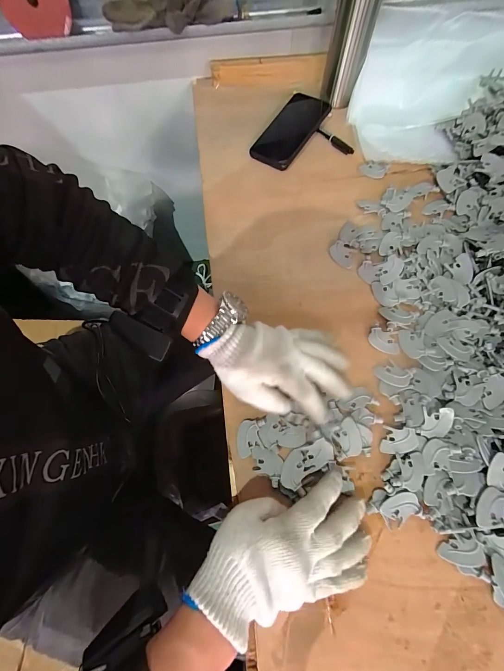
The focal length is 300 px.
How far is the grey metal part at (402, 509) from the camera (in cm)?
33.0
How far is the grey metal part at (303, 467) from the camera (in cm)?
34.1
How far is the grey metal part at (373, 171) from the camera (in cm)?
51.0
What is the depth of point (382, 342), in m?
0.40
